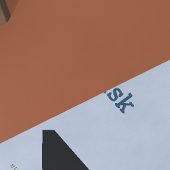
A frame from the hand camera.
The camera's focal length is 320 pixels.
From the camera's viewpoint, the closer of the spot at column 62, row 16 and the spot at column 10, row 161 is the spot at column 62, row 16.
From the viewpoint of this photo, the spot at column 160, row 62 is 26.2 cm away.
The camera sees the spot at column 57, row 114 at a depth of 27.2 cm.
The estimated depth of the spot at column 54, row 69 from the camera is 25.6 cm.
